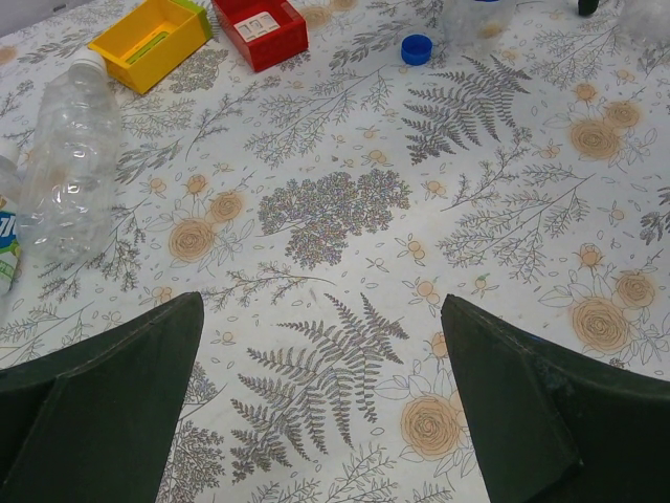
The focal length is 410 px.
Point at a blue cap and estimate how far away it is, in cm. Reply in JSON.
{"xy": [417, 46], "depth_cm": 41.3}
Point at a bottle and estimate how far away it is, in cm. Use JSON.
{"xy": [64, 217], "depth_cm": 36.5}
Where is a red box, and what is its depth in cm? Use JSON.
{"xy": [285, 42], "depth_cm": 41.1}
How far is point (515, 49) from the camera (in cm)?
41.3
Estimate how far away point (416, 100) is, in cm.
39.5
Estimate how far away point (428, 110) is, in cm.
38.9
